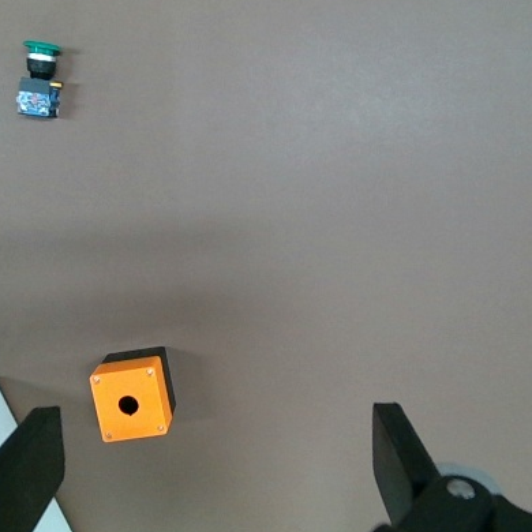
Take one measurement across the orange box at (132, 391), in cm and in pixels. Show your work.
True size: about 9.5 cm
Edge pixels: (126, 352), (140, 437)
Size in pixels = sqrt((140 - 126)^2 + (437 - 352)^2) = 86 px
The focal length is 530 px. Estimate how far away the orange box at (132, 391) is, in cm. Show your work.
Depth = focal length * true size / size in pixels = 530 * 9.5 / 86 = 58.5 cm
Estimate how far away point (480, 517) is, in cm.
9.6
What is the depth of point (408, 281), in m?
0.607
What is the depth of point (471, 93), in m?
0.577
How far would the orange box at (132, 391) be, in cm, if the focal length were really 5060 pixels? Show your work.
Depth = focal length * true size / size in pixels = 5060 * 9.5 / 86 = 559.0 cm
